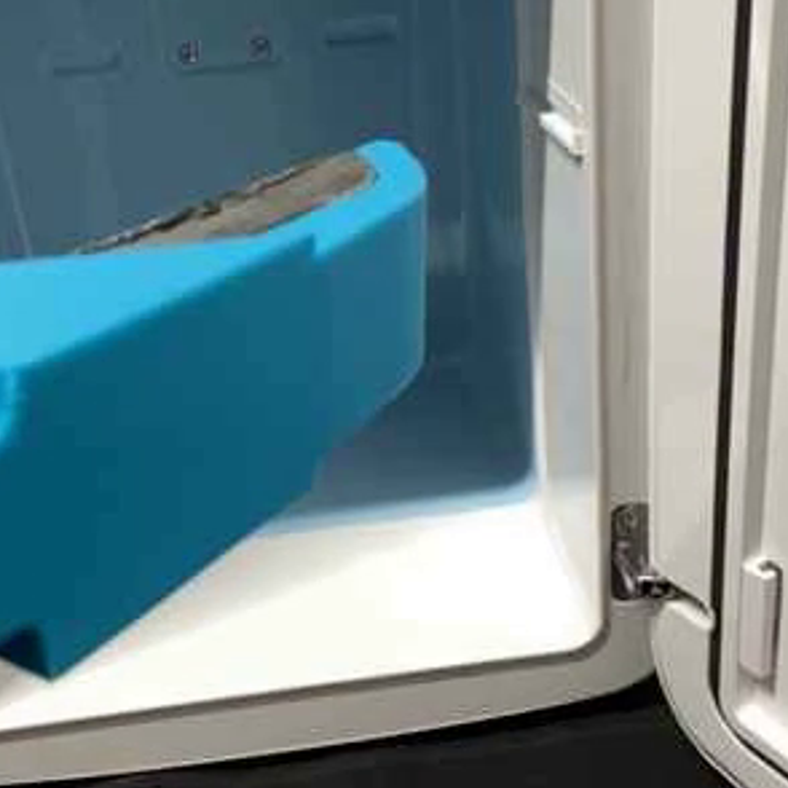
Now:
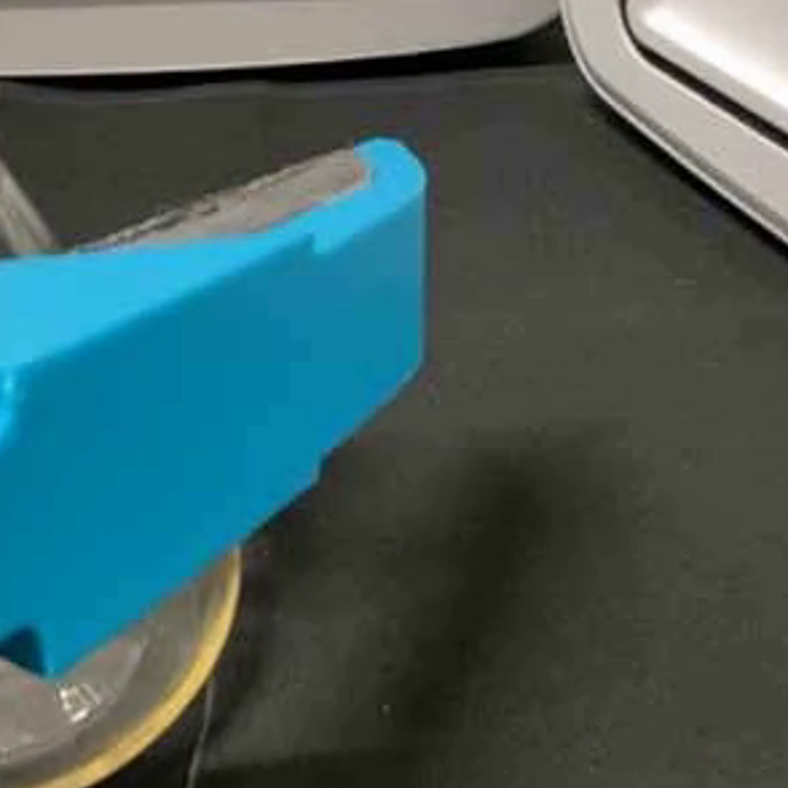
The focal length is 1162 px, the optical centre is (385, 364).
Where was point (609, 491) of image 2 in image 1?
out of view
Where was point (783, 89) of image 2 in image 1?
out of view
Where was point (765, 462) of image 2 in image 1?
out of view
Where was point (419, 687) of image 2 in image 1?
out of view
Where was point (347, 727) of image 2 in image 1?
out of view
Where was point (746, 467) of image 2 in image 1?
out of view
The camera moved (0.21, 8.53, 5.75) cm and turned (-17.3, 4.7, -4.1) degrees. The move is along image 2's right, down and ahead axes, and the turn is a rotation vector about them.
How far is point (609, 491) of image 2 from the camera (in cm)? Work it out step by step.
Same point in image 1: out of view, so can't triangulate
Depth ≈ 23.0 cm
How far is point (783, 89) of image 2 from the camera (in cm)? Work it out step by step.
Same point in image 1: out of view, so can't triangulate
Depth ≈ 26.1 cm
